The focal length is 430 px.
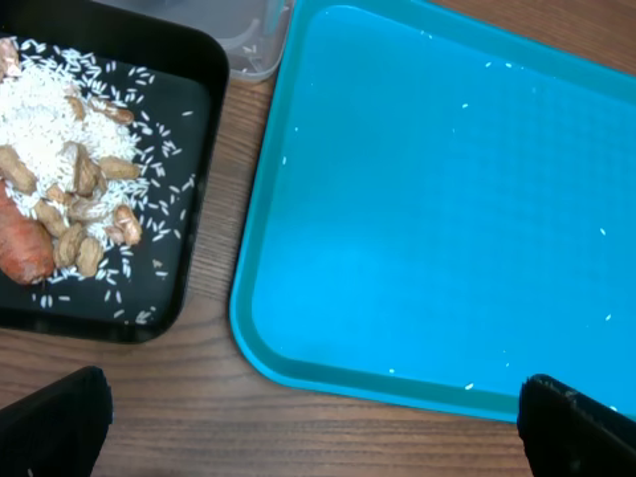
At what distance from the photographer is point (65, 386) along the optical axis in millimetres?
80

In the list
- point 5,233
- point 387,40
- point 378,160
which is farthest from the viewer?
point 387,40

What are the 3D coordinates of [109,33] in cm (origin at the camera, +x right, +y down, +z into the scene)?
(-12.9, -12.6, 26.4)

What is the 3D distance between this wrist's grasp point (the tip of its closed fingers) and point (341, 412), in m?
0.197

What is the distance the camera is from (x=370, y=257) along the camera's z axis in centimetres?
30.0

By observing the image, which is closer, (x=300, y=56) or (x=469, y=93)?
(x=300, y=56)

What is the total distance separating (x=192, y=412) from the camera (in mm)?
255

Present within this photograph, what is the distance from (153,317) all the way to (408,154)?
0.694 feet

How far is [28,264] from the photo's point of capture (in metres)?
0.225

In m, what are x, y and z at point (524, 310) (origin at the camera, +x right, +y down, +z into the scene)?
(0.155, 0.054, 0.323)

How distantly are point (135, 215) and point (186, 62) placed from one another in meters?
0.105

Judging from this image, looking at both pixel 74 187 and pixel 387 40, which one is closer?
pixel 74 187

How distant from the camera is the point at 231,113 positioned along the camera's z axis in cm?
30.0

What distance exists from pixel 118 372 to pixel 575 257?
34.3cm

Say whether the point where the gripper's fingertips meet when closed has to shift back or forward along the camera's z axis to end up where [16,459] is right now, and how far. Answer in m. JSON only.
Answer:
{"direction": "back", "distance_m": 0.029}

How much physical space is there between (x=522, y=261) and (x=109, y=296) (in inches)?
11.51

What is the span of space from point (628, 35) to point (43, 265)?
53.5cm

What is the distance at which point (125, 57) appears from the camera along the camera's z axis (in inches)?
11.03

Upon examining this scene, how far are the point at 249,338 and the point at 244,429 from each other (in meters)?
0.056

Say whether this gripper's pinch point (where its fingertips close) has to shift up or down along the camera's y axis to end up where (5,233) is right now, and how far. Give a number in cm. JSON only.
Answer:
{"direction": "up", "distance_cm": 3.6}

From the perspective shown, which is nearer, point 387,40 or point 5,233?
point 5,233

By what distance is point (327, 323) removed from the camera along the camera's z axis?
0.930 feet

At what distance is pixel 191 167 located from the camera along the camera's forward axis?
0.280 m

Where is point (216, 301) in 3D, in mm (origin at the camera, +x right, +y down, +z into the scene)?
(-64, 40, 271)

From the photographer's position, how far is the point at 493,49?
363mm

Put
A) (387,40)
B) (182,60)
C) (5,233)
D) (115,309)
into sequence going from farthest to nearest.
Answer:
(387,40) → (182,60) → (115,309) → (5,233)

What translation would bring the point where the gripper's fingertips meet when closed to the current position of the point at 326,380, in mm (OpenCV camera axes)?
(7, 54, 169)
